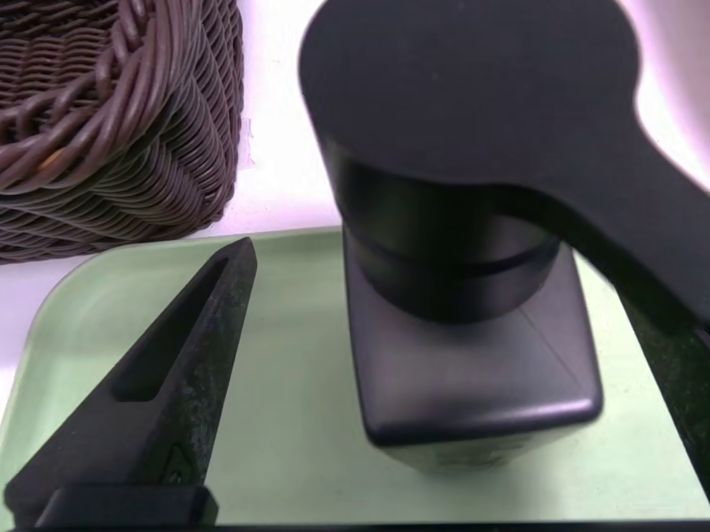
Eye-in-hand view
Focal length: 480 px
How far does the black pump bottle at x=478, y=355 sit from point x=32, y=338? Roughly 18.6 cm
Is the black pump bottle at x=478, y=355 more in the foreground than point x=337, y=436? Yes
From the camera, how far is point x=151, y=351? Roughly 8.7 cm
